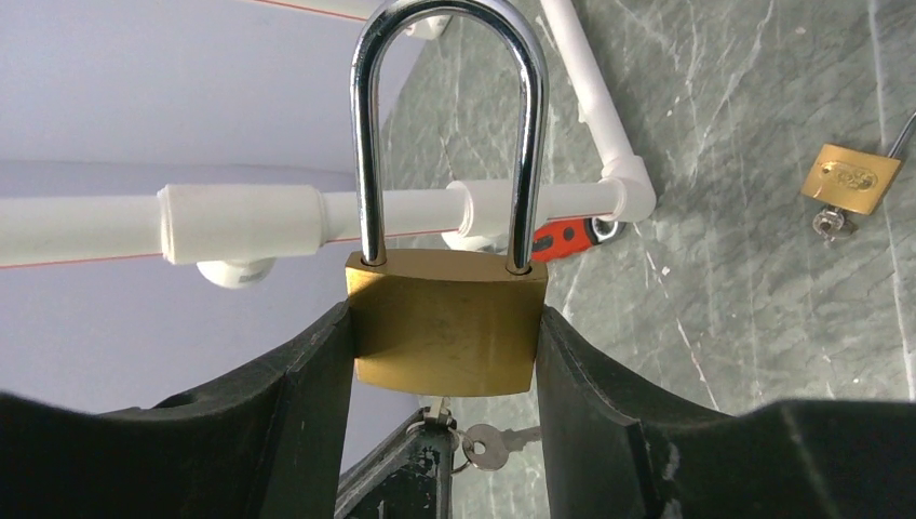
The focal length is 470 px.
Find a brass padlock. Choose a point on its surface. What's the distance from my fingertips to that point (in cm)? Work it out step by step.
Where the fingertips would meet: pixel (448, 316), depth ≈ 14.9 cm
Brass padlock: pixel (446, 305), depth ≈ 13.2 cm
Ahead = object depth − fingertip depth = 13.2 − 14.9 = -1.7 cm
Right of the fingertips ≈ 0.0 cm
Down from the fingertips ≈ -0.5 cm
Distance = √(ahead² + right² + down²) = √((-1.7)² + 0.0² + (-0.5)²) = 1.8 cm
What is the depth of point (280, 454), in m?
0.081
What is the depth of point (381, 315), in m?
0.135
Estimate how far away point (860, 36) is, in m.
0.258
